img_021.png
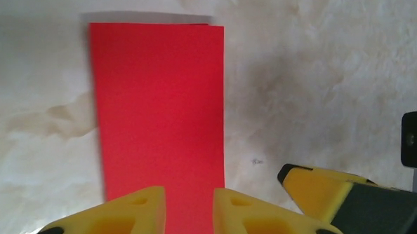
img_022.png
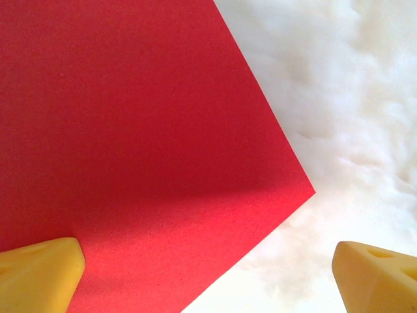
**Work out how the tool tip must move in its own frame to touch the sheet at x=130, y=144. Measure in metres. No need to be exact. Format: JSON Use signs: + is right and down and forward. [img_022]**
{"right_m": -0.03, "down_m": -0.03, "forward_m": 0.02}

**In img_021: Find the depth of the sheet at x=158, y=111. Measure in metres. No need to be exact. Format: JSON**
{"answer_m": 0.19}

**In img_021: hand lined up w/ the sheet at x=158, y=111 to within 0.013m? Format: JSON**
{"answer": false}

